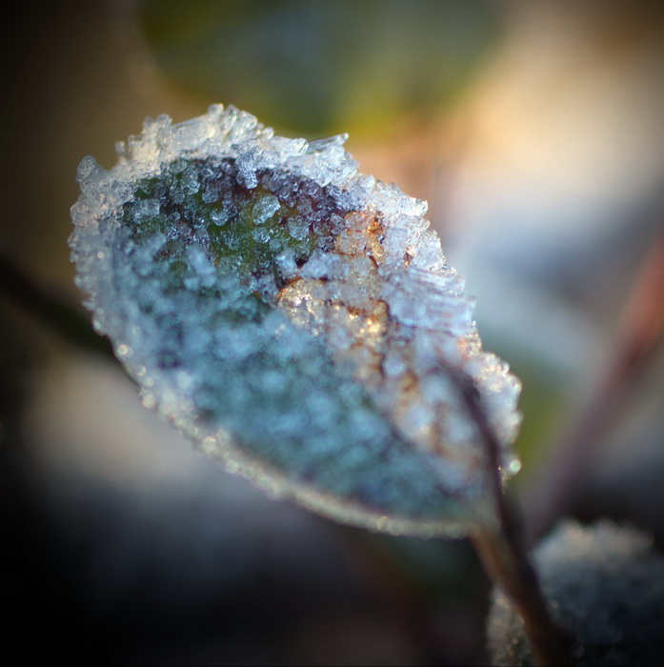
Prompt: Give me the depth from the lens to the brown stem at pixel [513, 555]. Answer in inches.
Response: ~1.2 inches.

